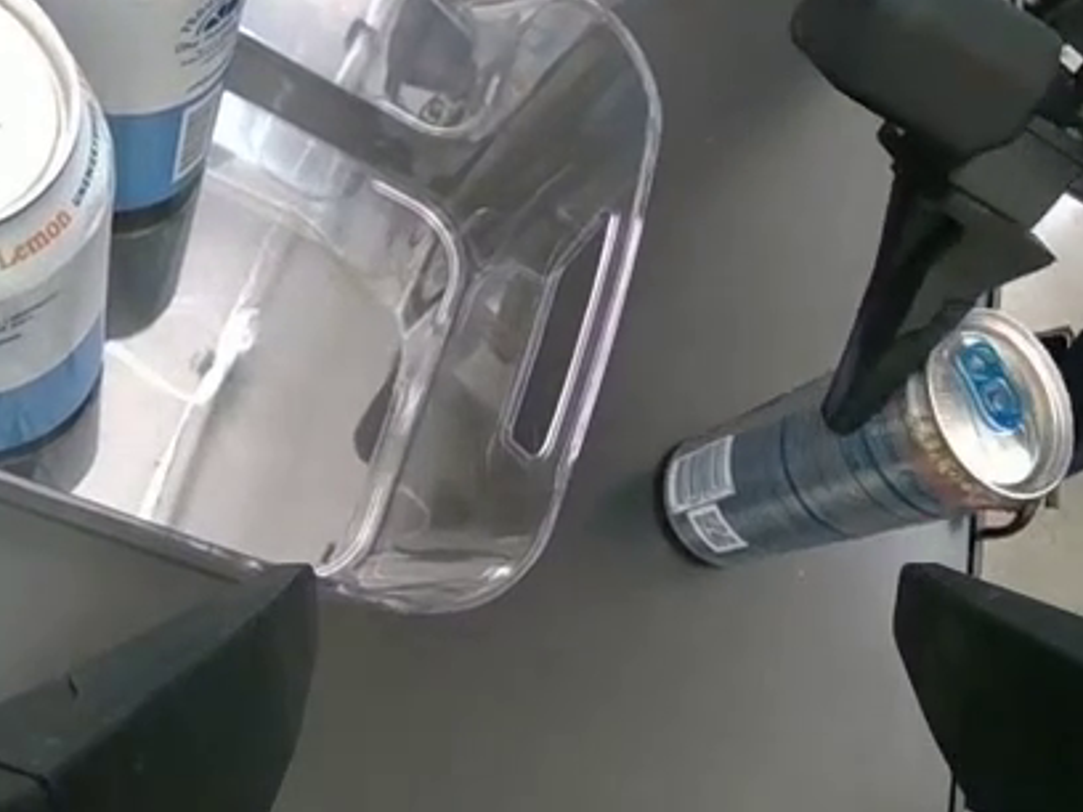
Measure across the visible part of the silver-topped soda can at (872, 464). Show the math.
True size ≈ 13.9 cm
Endpoints: (685, 546), (1060, 382)
Apparent size = sqrt((1060 - 685)^2 + (546 - 382)^2) = 409 px
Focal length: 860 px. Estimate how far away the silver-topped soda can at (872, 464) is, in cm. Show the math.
Distance from the camera = focal length * true size / apparent size = 860 * 13.9 / 409 = 29.2 cm
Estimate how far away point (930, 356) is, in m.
0.224
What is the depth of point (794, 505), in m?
0.279
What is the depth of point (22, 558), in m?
0.231
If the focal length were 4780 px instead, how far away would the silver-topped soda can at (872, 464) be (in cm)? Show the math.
Distance from the camera = focal length * true size / apparent size = 4780 * 13.9 / 409 = 162.4 cm
